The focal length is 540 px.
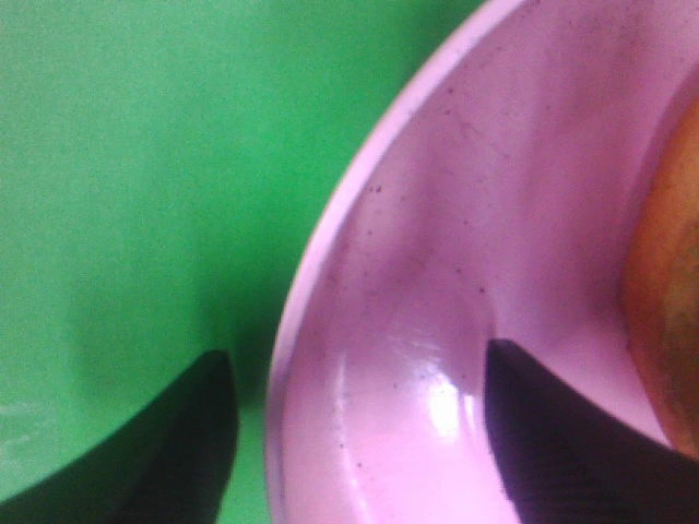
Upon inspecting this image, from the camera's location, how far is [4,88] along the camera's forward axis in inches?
4.12

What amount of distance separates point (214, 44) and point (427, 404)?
90 millimetres

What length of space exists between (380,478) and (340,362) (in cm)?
3.1

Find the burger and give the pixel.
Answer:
[667, 296]

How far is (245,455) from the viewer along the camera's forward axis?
0.434 ft

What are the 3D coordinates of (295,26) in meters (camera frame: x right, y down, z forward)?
(-0.011, -0.042, 0.108)

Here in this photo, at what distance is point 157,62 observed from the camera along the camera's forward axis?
10.8 centimetres

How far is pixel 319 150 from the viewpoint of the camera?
0.377ft

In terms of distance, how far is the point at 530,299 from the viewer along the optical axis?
12.2 cm

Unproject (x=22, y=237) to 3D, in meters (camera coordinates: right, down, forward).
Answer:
(-0.067, -0.001, 0.112)

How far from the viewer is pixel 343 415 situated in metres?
0.123

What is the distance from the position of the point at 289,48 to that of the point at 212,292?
0.054 meters

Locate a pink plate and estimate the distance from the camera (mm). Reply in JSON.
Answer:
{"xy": [436, 218], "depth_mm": 114}

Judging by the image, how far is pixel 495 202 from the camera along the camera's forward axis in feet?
0.375

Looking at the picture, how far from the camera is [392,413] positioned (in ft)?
0.408
